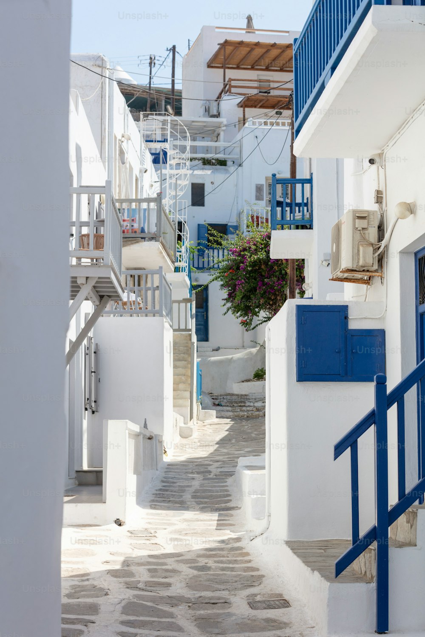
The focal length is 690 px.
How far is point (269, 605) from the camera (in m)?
5.45
